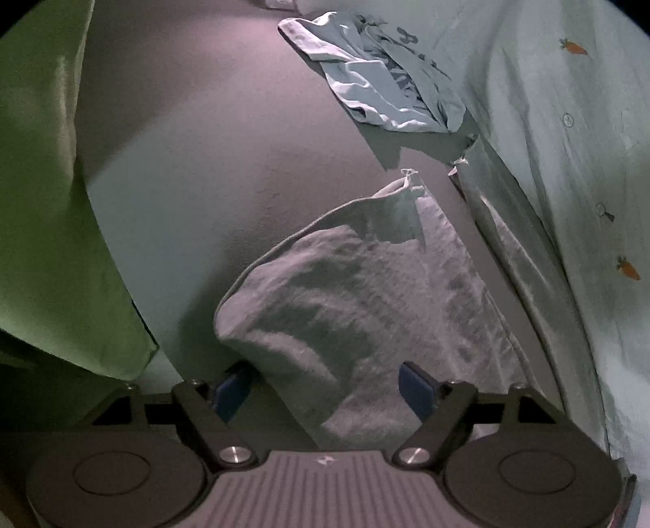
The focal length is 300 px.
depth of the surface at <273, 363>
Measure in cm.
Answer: Depth: 15.0 centimeters.
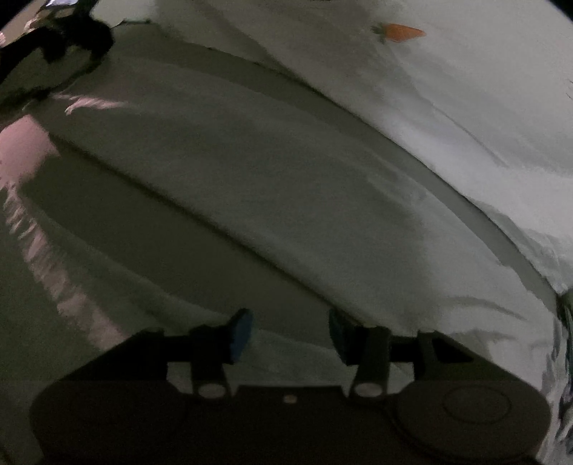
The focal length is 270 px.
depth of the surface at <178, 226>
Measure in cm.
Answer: Depth: 19.7 centimeters.
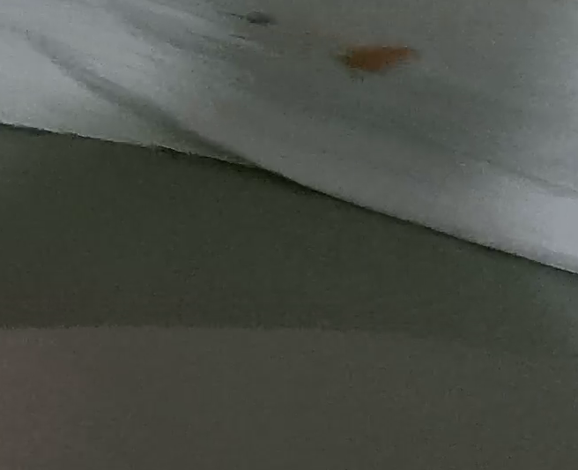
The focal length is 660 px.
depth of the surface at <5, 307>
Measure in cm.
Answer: Depth: 47.1 centimeters.
